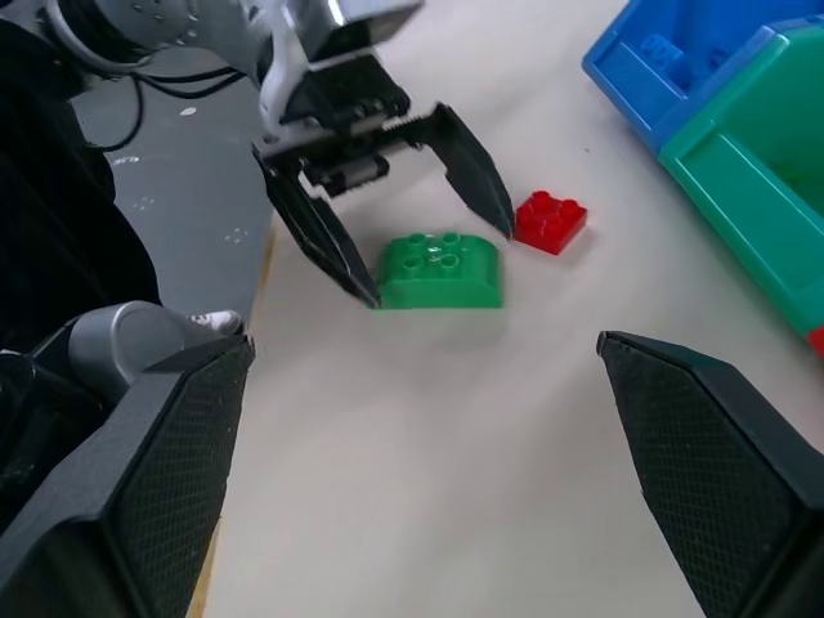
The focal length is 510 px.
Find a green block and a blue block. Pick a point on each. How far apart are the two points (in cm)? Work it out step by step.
Green block: at (451, 271), depth ≈ 23.0 cm
Blue block: at (667, 54), depth ≈ 26.2 cm
Difference across the image ≈ 16.4 cm
Depth difference = 26.2 − 23.0 = 3.2 cm
Straight-line distance = √(difference across the image² + depth difference²) = √(16.4² + 3.2²) = 16.7 cm
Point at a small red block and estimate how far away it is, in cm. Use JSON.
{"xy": [547, 222], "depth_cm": 25.1}
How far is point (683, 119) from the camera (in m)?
0.232
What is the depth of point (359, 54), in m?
0.225
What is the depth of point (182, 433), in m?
0.070
